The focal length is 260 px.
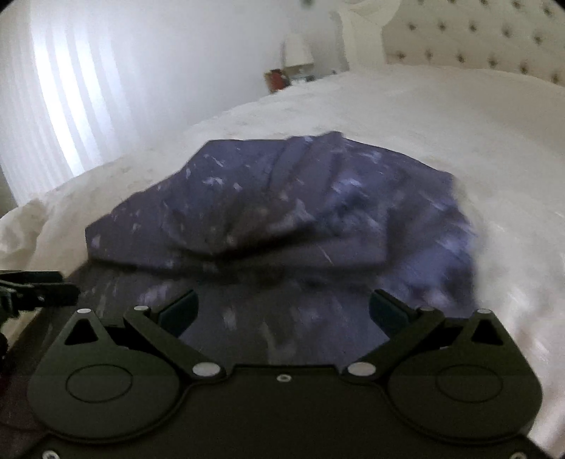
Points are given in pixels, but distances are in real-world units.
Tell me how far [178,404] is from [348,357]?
10.7cm

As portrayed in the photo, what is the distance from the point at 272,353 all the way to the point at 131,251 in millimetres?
230

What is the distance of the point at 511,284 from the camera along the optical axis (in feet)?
0.457

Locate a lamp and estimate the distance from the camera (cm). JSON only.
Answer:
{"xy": [298, 48], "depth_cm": 136.2}

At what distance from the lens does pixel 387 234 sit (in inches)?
8.22

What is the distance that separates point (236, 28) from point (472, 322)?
1.816 meters

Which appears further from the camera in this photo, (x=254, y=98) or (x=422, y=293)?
(x=254, y=98)

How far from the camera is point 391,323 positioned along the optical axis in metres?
0.103

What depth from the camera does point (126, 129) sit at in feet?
3.776

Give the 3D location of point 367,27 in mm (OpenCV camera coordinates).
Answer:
(418, -1104, 998)

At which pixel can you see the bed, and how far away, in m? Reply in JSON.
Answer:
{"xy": [423, 124], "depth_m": 0.452}

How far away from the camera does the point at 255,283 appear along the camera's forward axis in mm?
198

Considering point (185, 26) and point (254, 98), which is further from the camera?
point (254, 98)

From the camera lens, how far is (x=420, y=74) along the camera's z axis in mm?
803

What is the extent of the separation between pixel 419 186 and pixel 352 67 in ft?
4.454

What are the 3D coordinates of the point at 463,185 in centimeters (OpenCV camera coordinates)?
(22.5, -6.7, 27.7)

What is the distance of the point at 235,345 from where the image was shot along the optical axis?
15.4 centimetres

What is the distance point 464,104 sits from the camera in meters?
0.497

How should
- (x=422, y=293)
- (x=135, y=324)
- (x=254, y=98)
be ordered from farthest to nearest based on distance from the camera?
(x=254, y=98), (x=422, y=293), (x=135, y=324)
